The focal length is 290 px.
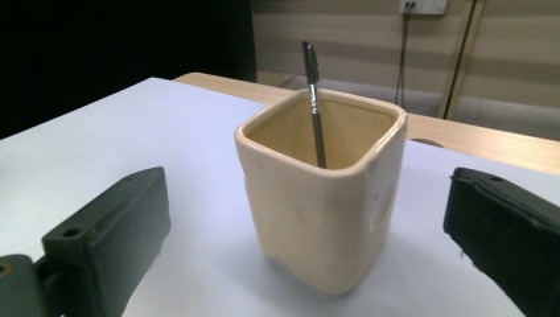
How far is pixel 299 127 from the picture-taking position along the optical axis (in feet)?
0.697

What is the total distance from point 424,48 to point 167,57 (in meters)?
1.047

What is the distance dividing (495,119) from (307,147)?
4.493 ft

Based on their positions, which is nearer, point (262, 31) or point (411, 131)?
point (411, 131)

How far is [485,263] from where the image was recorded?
0.245 feet

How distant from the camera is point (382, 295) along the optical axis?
0.189m

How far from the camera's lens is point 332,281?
6.94 inches

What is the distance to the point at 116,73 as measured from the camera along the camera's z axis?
872 millimetres

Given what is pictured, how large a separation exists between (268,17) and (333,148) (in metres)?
1.530

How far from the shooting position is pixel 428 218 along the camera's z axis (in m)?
0.235

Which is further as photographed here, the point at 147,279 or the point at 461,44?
the point at 461,44

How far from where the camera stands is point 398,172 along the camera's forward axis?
0.595 ft

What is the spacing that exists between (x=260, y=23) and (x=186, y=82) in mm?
1131

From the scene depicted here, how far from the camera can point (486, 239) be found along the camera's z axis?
7.3 centimetres

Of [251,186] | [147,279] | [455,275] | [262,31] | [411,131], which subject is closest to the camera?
[251,186]

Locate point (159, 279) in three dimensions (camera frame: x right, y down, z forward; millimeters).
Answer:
(-92, 93, 217)

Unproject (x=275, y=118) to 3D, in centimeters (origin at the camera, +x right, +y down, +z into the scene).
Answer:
(-0.3, -2.6, 19.0)
